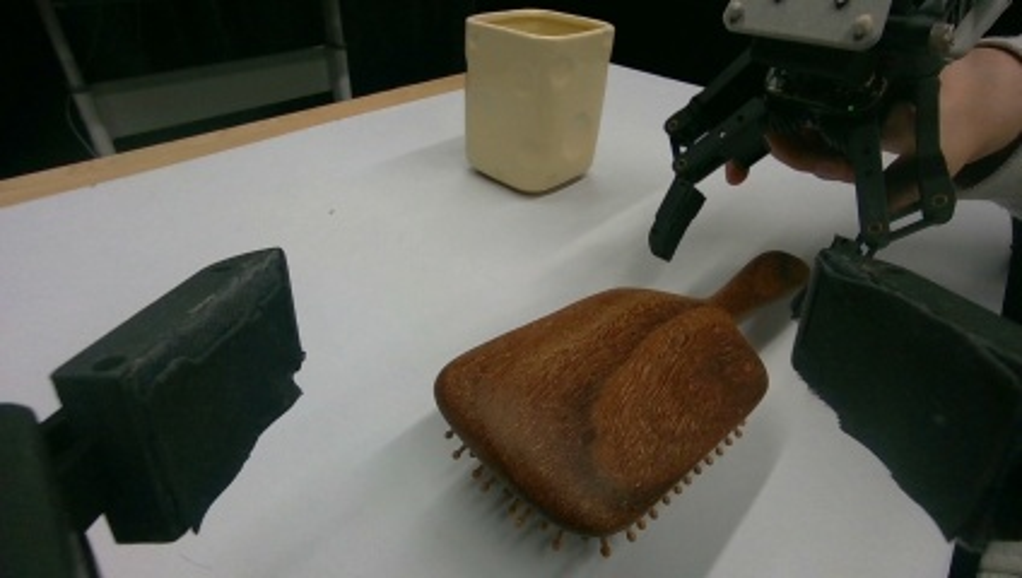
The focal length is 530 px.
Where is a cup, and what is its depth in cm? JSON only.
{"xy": [538, 51], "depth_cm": 32.0}
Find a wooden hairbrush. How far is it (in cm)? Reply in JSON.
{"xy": [598, 403], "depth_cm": 16.6}
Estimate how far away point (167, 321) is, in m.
0.067
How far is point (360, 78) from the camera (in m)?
2.290
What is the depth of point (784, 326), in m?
0.283
